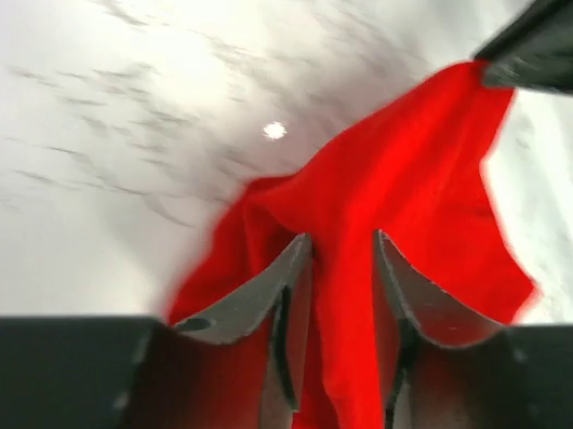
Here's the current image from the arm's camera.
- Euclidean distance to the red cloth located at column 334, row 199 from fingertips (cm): 4.6
